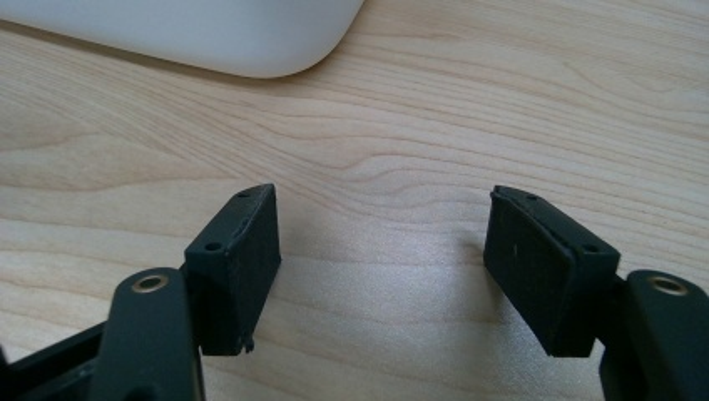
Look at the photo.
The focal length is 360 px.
[request] Is the point at column 258, row 288 at less than 4.6 cm from the camera?
[reply] no
[request] Range to the point at column 141, row 239? [cm] A rough figure will do.
[reply] 11 cm
[request] The point at column 164, row 311 is how far from the camera? [cm] A rough figure will do.
[reply] 6 cm
[request] Which has more distance from the camera: the point at column 636, row 132 or the point at column 499, row 324?
[reply] the point at column 636, row 132
